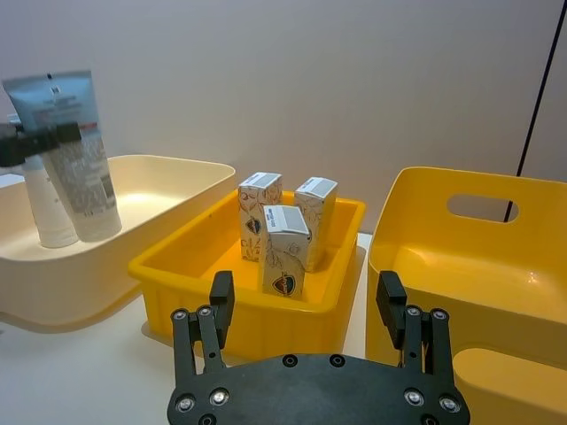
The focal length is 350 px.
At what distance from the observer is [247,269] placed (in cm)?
42.2

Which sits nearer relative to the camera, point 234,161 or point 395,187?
point 395,187

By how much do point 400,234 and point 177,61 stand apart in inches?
16.93

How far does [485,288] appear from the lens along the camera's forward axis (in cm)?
40.3

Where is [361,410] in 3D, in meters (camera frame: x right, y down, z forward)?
(0.022, 0.059, 0.102)

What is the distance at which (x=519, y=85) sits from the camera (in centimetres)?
40.1

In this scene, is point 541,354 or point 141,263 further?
point 141,263

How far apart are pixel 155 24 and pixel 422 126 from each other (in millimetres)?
430

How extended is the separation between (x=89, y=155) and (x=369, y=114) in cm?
34.5

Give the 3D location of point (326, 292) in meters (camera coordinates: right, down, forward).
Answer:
(0.031, 0.061, 0.265)

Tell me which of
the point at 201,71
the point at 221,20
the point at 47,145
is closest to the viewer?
the point at 47,145

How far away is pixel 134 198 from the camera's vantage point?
0.634 metres

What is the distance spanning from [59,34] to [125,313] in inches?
21.55

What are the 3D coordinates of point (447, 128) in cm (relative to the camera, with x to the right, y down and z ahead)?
(20.9, -10.8, 44.4)

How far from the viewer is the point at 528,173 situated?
43.0cm

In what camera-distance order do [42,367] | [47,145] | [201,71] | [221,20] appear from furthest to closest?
[201,71], [221,20], [47,145], [42,367]

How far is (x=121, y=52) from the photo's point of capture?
57.8cm

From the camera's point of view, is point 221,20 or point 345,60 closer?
point 345,60

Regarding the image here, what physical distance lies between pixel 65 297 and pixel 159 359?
0.337 ft

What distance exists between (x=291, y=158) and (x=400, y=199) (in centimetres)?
18.4

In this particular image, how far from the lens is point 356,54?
45.2 cm

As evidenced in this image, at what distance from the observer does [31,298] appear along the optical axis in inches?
11.96

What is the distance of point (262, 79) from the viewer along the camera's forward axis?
509mm
